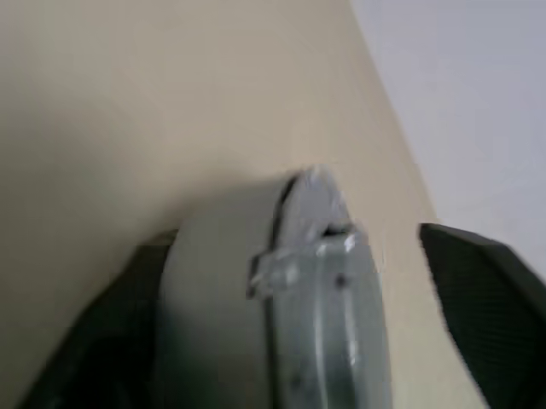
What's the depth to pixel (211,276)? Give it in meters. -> about 0.065 meters
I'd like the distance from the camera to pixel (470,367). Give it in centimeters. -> about 7.6 centimeters
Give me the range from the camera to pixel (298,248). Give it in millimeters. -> about 64 millimeters
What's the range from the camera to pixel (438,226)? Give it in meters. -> about 0.095 meters
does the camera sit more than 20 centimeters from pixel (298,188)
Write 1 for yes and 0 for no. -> 0
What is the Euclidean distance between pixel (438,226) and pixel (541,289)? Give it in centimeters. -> about 3.4 centimeters
